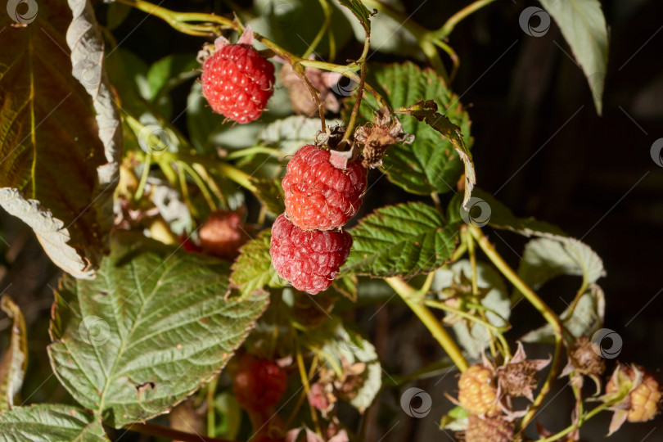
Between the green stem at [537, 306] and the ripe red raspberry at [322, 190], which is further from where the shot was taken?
The green stem.
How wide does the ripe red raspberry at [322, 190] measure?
1.7 cm.
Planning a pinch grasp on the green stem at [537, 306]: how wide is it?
0.3 cm.
